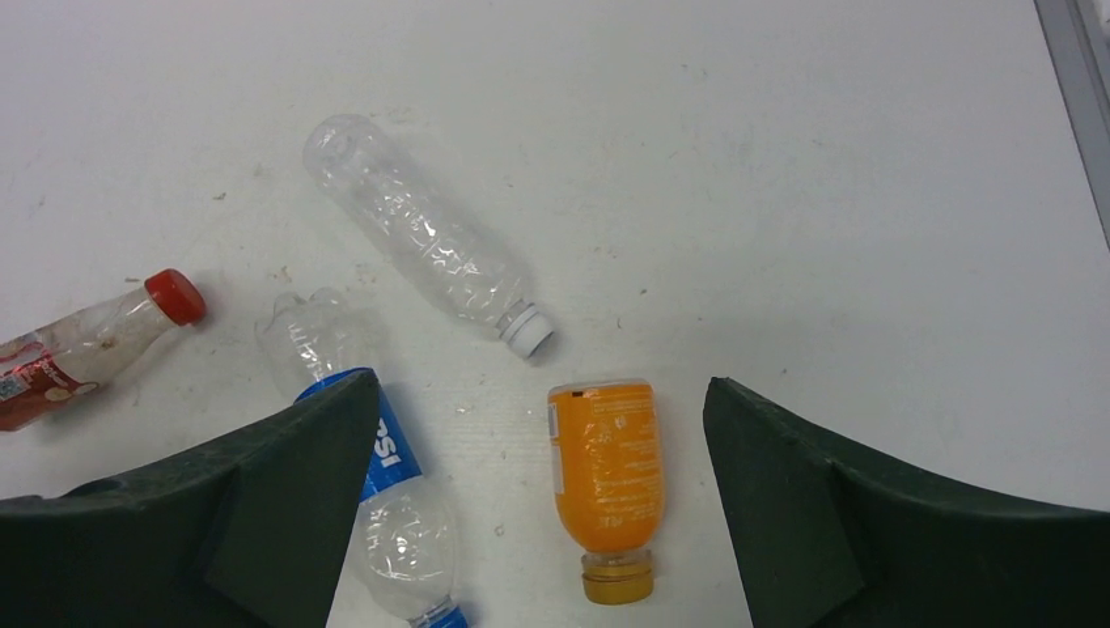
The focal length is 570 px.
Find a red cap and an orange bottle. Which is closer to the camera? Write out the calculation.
Red cap: at (174, 295), depth ≈ 38.9 cm
Orange bottle: at (606, 454), depth ≈ 30.8 cm
Comparison: 30.8 < 38.9
Answer: orange bottle
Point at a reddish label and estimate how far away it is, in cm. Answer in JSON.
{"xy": [39, 389], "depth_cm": 36.4}
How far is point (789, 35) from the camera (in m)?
0.46
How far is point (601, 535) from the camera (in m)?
0.31
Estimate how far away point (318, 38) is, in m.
0.50
